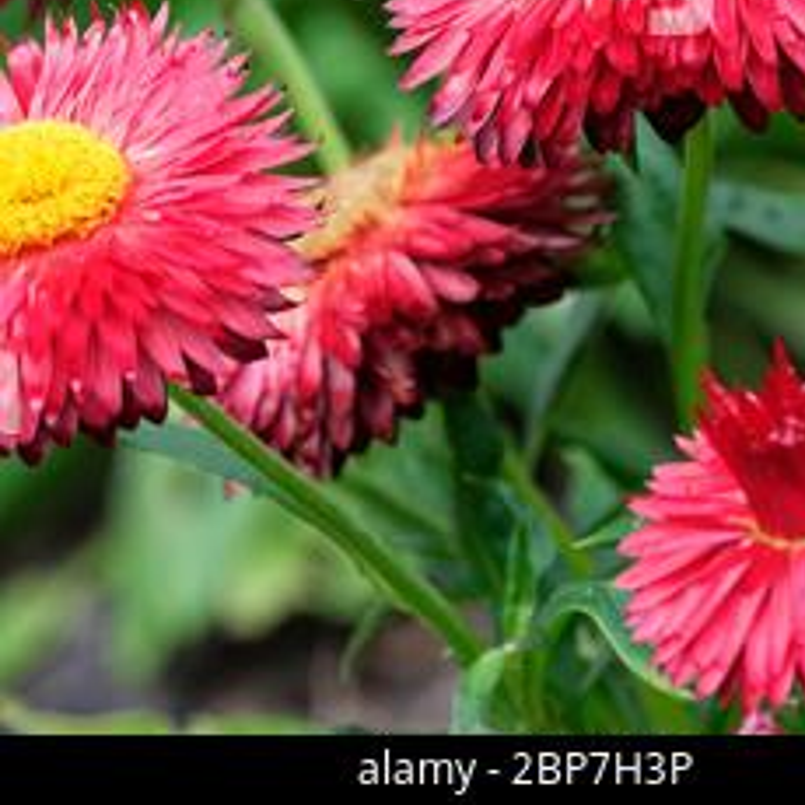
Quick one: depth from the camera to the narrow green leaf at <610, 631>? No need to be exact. Its depth is about 48 cm.
